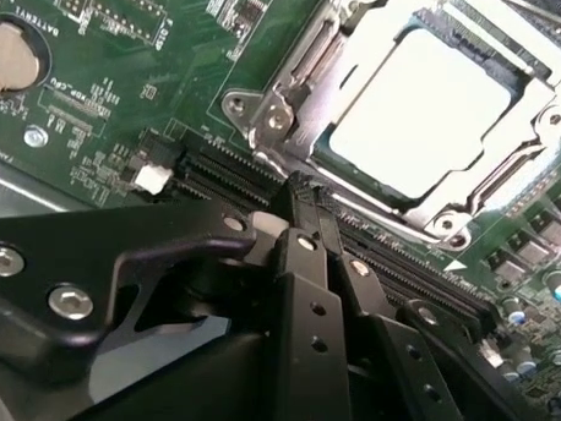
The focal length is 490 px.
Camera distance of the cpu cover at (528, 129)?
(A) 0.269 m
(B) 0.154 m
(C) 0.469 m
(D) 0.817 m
(B)
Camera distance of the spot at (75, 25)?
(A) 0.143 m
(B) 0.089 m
(A)
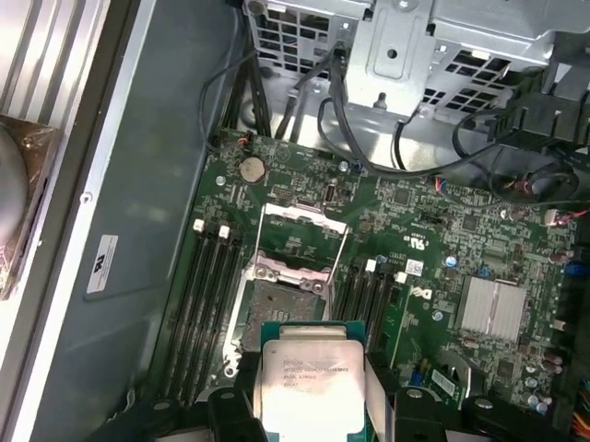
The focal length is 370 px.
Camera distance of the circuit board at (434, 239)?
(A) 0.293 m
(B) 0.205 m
(A)
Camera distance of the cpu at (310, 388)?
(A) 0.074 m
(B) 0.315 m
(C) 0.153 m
(C)
